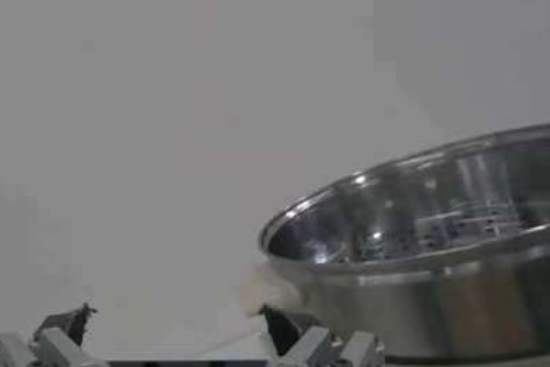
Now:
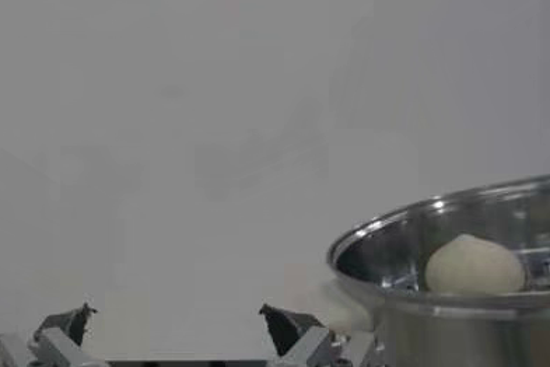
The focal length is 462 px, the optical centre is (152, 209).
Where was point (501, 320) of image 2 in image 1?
[419, 281]
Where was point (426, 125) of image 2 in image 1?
[346, 105]
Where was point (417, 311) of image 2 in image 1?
[343, 283]
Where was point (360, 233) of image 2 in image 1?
[290, 214]
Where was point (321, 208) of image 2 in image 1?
[256, 193]
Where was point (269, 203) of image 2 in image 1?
[206, 193]
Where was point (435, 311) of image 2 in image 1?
[361, 281]
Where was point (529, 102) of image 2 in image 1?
[436, 77]
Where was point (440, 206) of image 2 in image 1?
[362, 181]
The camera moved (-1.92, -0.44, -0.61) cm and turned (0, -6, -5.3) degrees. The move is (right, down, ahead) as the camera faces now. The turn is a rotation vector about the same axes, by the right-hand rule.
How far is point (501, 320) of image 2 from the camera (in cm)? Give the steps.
Same point in image 1: (419, 281)
Lens distortion: too large to triangulate
Estimated depth: about 26.8 cm
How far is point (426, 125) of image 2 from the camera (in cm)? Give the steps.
Same point in image 1: (346, 105)
Lens distortion: small
Without the rotation = (346, 105) rotated by (0, 6, 5.3) degrees = (415, 121)
Disparity in x = 415 - 426 = -11 px
Pixels from centre = 415 - 152 = 263 px
Depth = (focal length * move right - pixels from centre * move ahead) / disparity = (462 * (-1.92) - 263 * (-0.61)) / (-11) = (-887.04 - (-160.43)) / (-11) = -726.61 / (-11) = 66.1 cm
